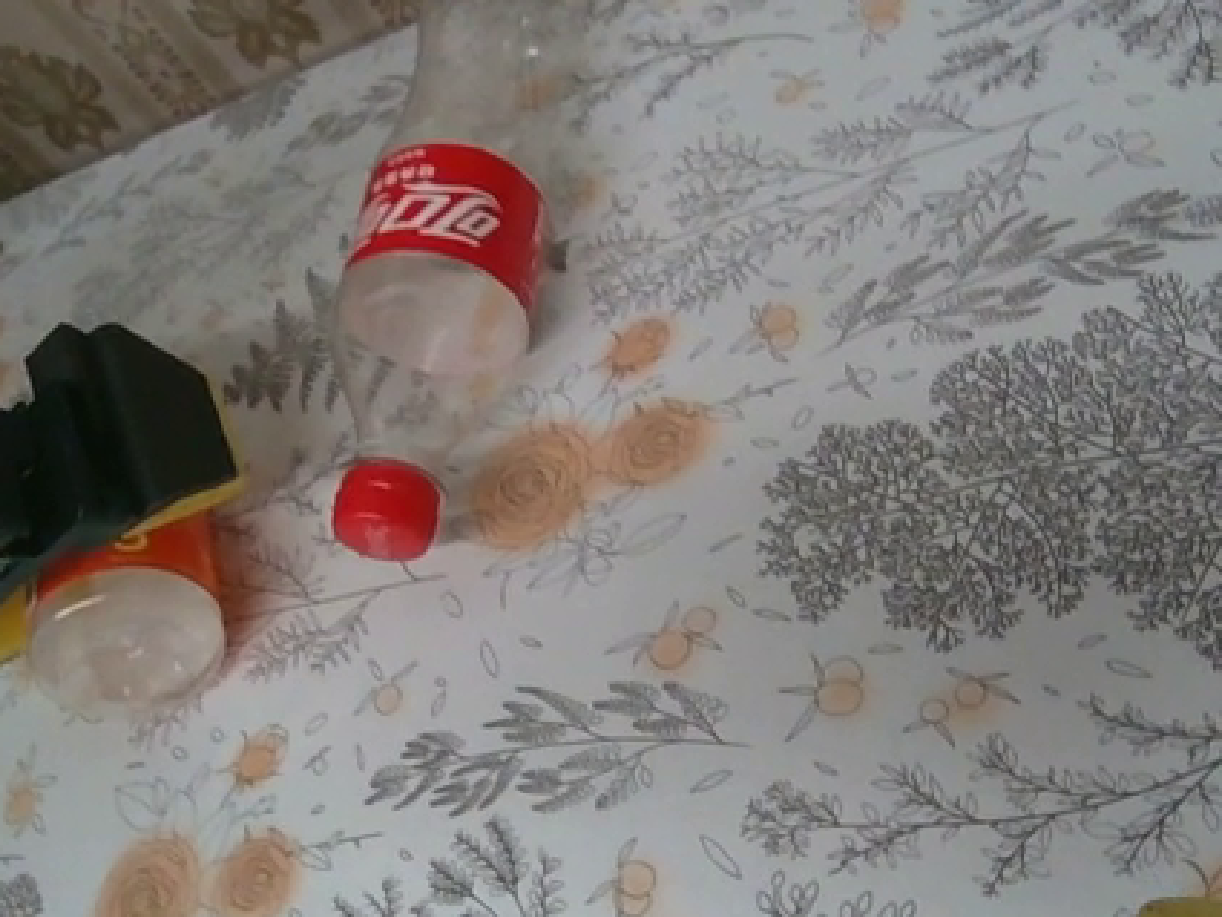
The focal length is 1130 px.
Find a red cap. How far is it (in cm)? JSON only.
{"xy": [386, 507], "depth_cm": 31.4}
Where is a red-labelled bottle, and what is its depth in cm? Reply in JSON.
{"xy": [449, 245], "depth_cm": 33.5}
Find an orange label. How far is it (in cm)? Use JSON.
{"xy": [176, 547], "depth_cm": 34.5}
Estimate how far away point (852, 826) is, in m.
0.255
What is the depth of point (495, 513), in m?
0.349
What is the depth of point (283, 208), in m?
0.491
